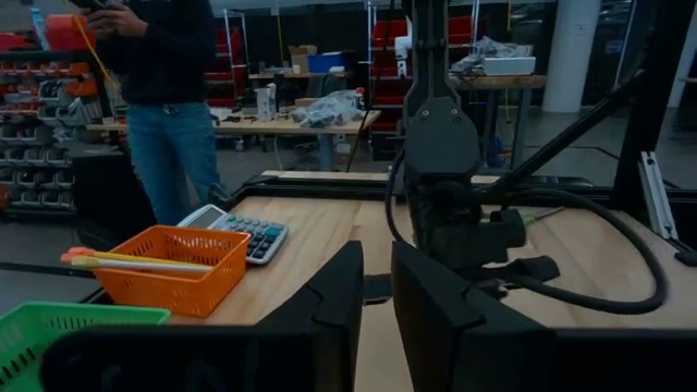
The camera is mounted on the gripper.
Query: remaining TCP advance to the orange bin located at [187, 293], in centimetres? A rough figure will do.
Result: Around 22 centimetres to go.
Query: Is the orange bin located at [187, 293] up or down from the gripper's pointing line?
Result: Shift down.
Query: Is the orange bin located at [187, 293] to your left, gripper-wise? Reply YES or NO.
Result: YES
